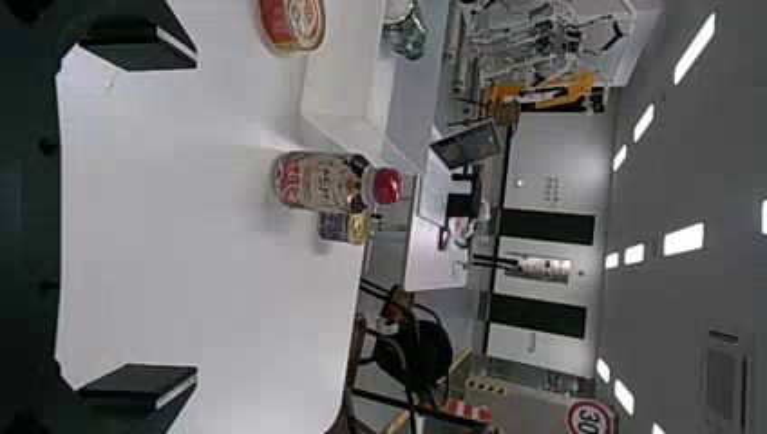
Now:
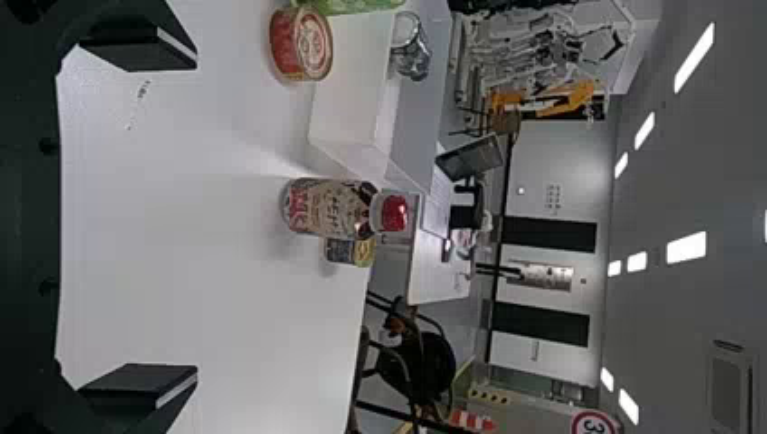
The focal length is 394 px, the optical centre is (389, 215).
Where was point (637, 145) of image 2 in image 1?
[636, 138]
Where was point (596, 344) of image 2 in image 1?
[592, 336]
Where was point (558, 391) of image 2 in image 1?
[554, 382]
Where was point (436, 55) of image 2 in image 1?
[432, 35]
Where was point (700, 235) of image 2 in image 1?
[698, 227]
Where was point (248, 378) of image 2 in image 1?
[239, 352]
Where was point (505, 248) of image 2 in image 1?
[504, 241]
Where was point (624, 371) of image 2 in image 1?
[621, 363]
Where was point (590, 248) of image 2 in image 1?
[588, 241]
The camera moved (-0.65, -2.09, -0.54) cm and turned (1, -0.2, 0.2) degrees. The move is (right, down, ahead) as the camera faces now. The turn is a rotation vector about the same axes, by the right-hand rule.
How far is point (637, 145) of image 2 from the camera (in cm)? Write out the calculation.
Match in image 1: (636, 138)
Lens distortion: small
With the camera's turn undone = (636, 138) rotated by (-1, 0.2, -0.2) degrees = (637, 144)
Parallax in y = 144 - 145 = -1 px, too small to triangulate
Depth: about 648.1 cm
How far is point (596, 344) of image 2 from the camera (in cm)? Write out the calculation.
Match in image 1: (592, 336)
Lens distortion: small
With the camera's turn undone = (592, 336) rotated by (-1, 0.2, -0.2) degrees = (595, 343)
Parallax in x = 595 - 596 = -1 px, too small to triangulate
Depth: about 737.1 cm
